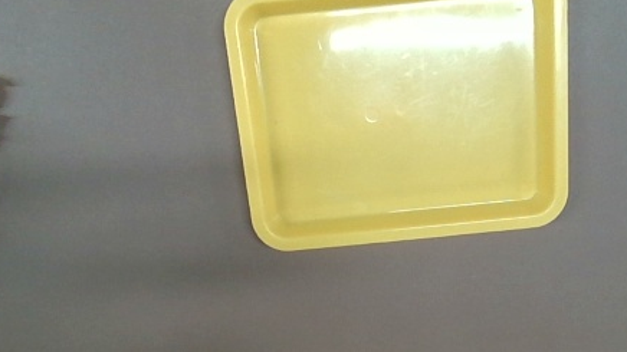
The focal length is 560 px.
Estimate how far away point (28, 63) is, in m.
0.572
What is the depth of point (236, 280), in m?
0.627
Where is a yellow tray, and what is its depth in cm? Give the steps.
Pixel: (401, 96)
Edges: (238, 122), (566, 90)
Size in pixels = √((566 − 238)² + (122 − 90)²) = 330 px
True size ≈ 33.2 cm
Distance = focal length × true size / size in pixels = 560 × 33.2 / 330 = 56.3 cm
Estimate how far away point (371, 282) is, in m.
0.627
